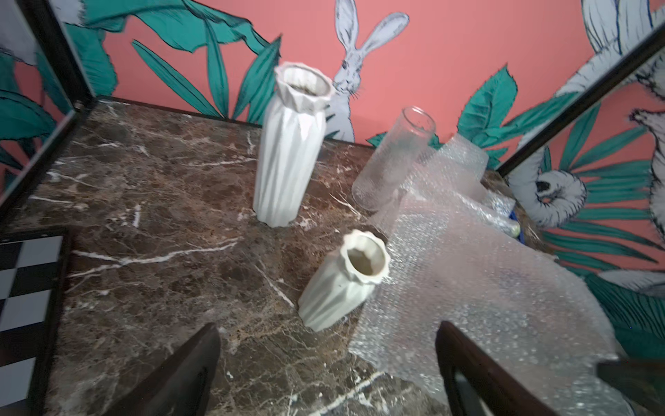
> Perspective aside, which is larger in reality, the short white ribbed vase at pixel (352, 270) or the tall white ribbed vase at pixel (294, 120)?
The tall white ribbed vase
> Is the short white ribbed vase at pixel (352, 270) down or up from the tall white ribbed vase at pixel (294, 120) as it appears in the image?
Down
